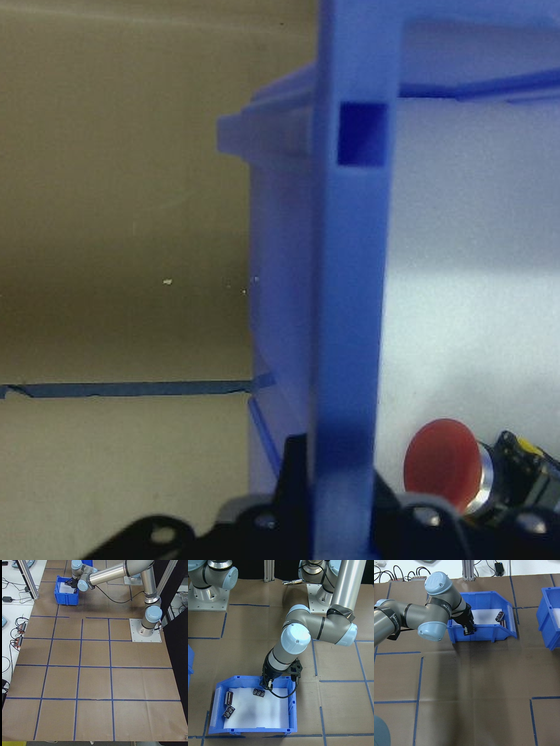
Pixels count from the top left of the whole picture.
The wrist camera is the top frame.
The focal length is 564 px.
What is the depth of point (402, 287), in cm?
22.0
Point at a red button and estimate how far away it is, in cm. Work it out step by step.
Location: (443, 458)
Opposite edges: (407, 446), (482, 476)
Span in the image = √((482 − 407)² + (476 − 446)²) = 81 px
Real span ≈ 3.0 cm
Distance = focal length × real span ÷ span in the image = 564 × 3.0 ÷ 81 = 20.9 cm
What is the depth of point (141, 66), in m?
0.333
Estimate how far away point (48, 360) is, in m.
0.363
